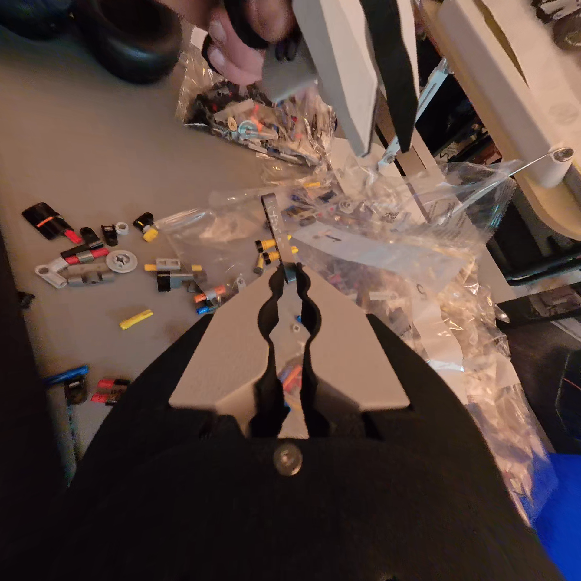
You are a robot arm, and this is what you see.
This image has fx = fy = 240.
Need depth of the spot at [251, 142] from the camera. 27.9 centimetres
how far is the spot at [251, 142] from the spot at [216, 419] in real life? 29.9 centimetres
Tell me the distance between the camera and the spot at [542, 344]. 34.9 centimetres
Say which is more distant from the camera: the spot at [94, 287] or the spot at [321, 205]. the spot at [321, 205]
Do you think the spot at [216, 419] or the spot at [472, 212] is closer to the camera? the spot at [216, 419]
